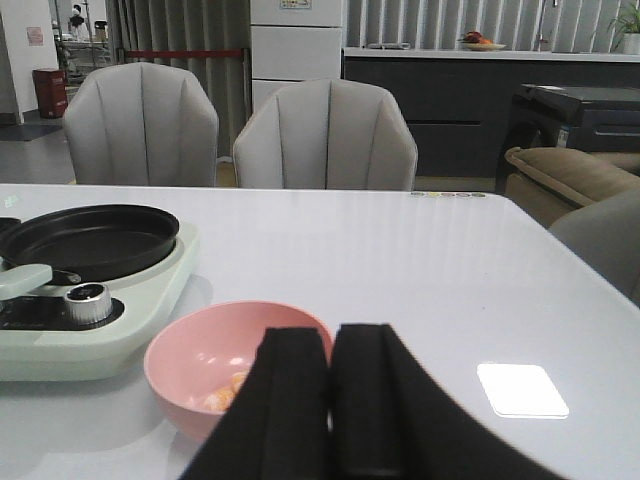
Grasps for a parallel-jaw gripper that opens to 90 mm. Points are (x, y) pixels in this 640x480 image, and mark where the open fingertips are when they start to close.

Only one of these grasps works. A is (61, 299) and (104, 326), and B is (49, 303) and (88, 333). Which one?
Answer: A

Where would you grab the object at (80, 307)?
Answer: [[49, 317], [126, 303]]

